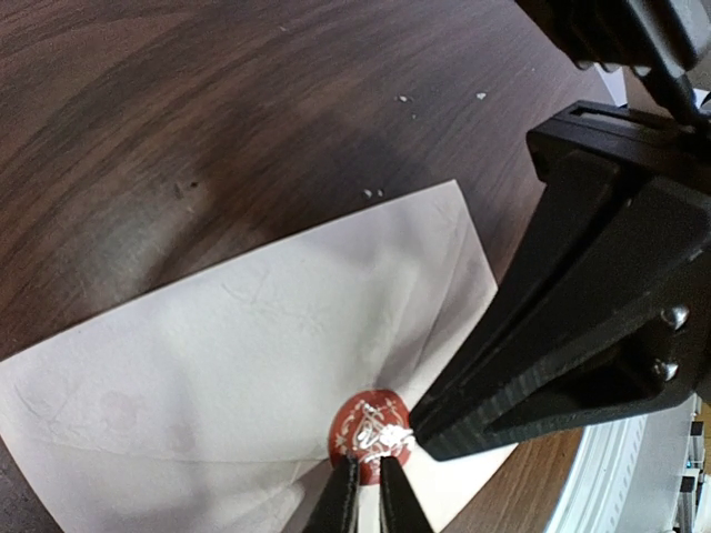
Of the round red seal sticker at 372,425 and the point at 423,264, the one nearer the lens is the round red seal sticker at 372,425.
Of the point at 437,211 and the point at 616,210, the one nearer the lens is the point at 616,210.
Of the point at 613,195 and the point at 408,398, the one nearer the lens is the point at 613,195.
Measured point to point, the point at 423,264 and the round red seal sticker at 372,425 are 55 mm apart.
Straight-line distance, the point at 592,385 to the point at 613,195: 49 mm.
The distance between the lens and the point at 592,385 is 83 mm.
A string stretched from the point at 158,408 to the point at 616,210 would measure 113 mm.
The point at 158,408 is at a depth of 72 mm.
